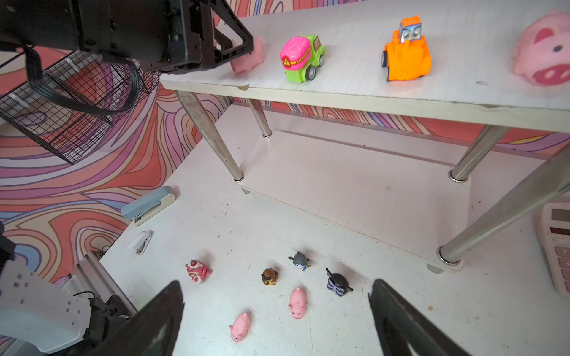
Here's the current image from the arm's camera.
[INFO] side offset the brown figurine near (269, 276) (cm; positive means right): -1.5
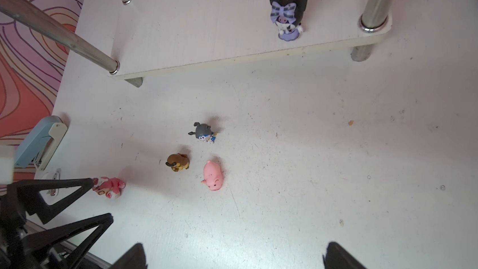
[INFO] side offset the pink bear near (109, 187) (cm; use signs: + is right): -26.3
